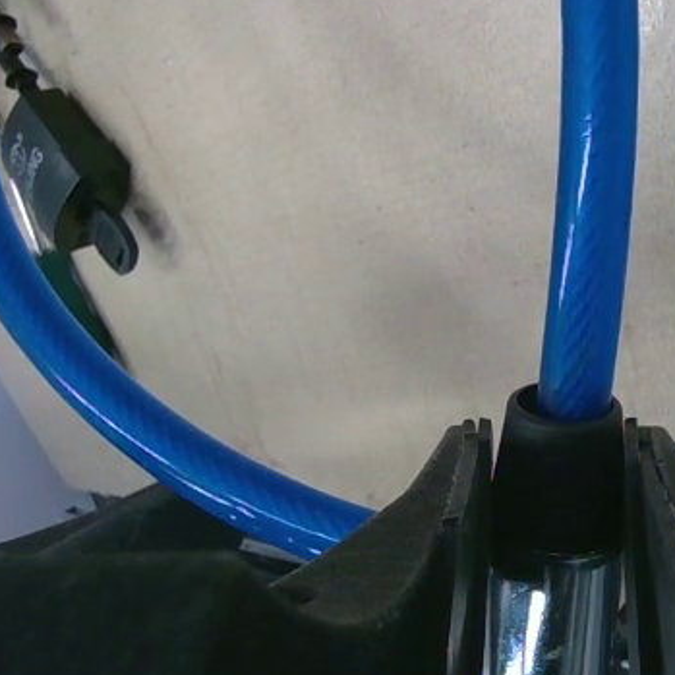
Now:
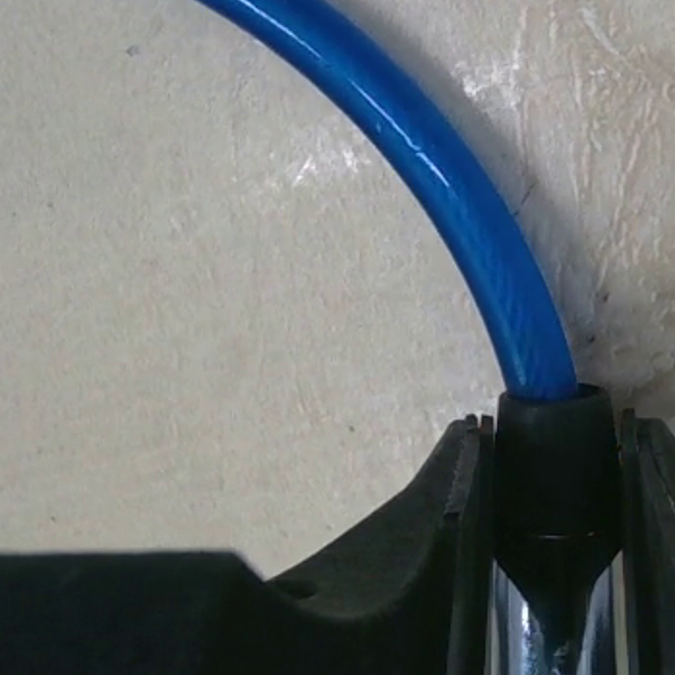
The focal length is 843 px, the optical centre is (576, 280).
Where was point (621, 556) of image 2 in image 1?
moved
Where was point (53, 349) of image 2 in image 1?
[486, 44]
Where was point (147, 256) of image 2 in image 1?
out of view
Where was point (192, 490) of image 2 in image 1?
hidden
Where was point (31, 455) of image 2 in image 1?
[460, 147]
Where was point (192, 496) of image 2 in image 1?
hidden
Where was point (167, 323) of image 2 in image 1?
hidden
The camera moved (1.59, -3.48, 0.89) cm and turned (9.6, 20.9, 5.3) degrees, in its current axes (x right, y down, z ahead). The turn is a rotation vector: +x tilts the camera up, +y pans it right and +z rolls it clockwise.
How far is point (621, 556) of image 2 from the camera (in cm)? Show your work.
In image 1: it moved, so can't triangulate
Estimated depth ≈ 13.7 cm
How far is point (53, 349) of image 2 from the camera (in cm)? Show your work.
In image 1: (486, 44)
Lens distortion: small
Corrected for the turn = (486, 44) rotated by (-9.6, -20.9, -5.3) degrees = (138, 199)
Shift in y = 199 - 349 = -150 px
Pixels from centre = 199 - 280 = -81 px
Depth = (focal length * move down - pixels from centre * move ahead) / shift = (843 * (-3.48) - (-81) * 0.89) / (-150) = (-2933.64 - (-72.09)) / (-150) = -2861.55 / (-150) = 19.1 cm
